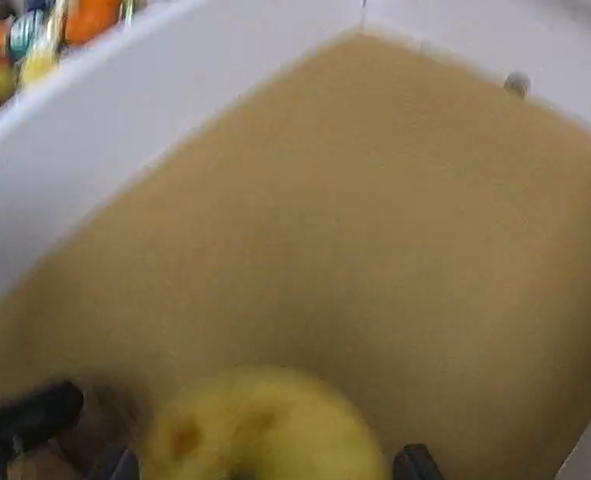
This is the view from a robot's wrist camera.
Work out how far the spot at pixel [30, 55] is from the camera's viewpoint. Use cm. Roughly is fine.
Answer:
47 centimetres
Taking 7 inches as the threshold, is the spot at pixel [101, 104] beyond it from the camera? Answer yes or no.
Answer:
yes
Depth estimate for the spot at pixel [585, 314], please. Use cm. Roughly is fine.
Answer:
21 centimetres
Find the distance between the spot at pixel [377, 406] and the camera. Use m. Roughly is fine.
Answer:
0.20 metres
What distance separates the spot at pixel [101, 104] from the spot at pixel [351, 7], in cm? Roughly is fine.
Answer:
23 centimetres
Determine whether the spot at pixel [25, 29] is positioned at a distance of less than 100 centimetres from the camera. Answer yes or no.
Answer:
yes
